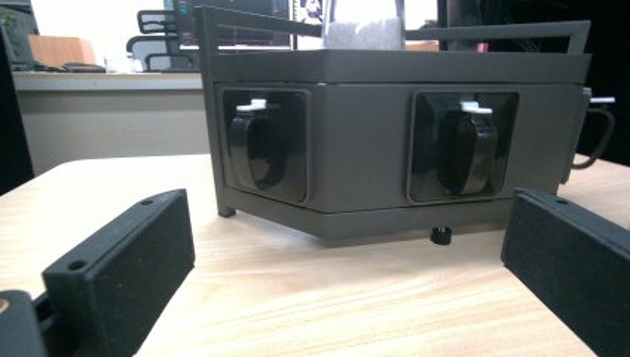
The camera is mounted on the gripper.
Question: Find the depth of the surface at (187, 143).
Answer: Close to 1.581 m.

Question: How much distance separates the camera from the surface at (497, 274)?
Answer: Looks like 0.176 m.

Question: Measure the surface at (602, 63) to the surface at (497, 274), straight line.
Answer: Close to 1.526 m.

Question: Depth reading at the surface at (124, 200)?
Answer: Roughly 0.275 m.

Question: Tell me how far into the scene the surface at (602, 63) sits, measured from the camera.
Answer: About 1.222 m.

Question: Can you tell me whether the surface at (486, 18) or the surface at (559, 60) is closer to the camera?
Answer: The surface at (559, 60) is closest.

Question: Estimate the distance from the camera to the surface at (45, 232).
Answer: The camera is 0.219 m from the surface at (45, 232).

